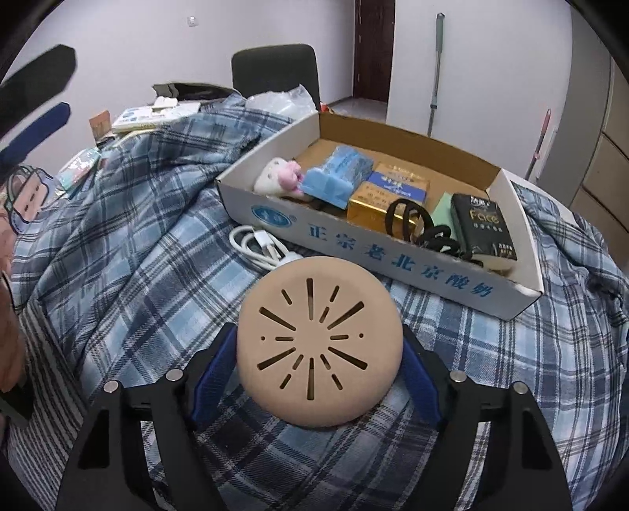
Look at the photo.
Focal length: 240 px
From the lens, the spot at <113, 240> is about 190mm away.
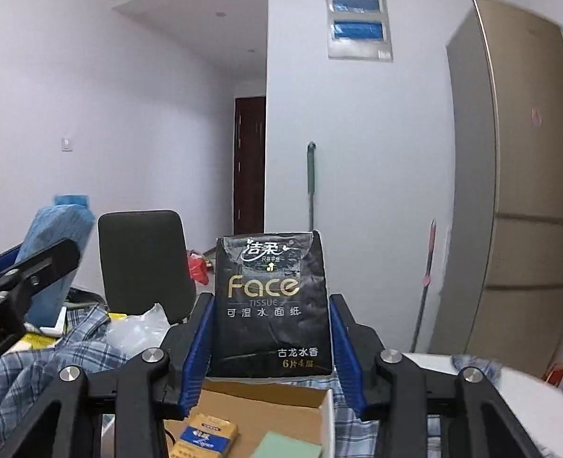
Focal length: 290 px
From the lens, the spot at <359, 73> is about 1240mm away.
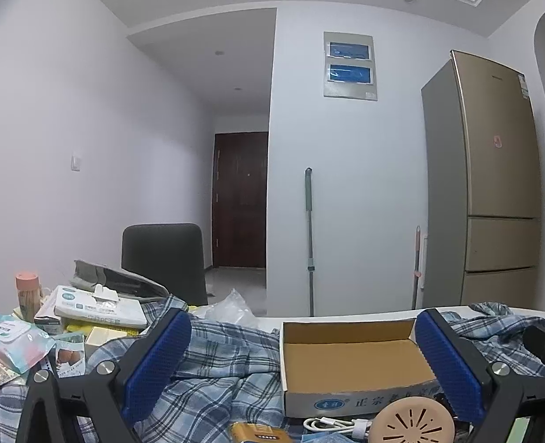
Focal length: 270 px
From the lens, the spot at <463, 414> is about 55mm away.
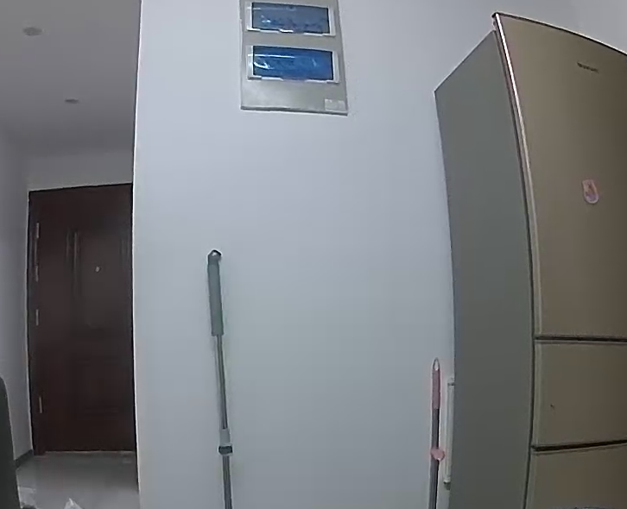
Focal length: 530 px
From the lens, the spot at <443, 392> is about 1570mm away.
